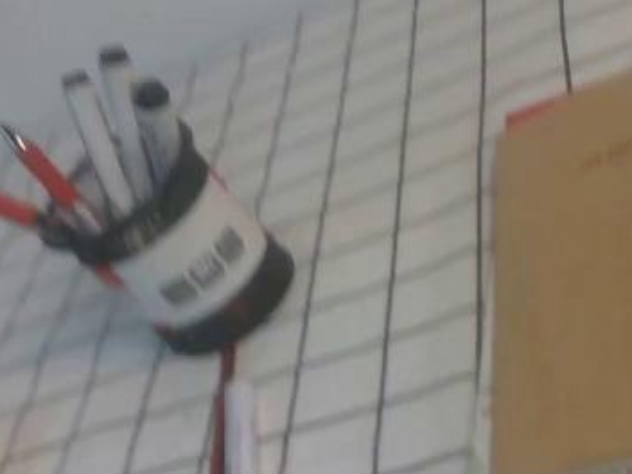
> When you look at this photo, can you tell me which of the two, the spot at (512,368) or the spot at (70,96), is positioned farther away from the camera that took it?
the spot at (70,96)
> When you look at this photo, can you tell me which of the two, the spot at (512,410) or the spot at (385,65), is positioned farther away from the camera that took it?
the spot at (385,65)
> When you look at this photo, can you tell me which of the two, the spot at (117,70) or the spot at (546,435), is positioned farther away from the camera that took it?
the spot at (117,70)
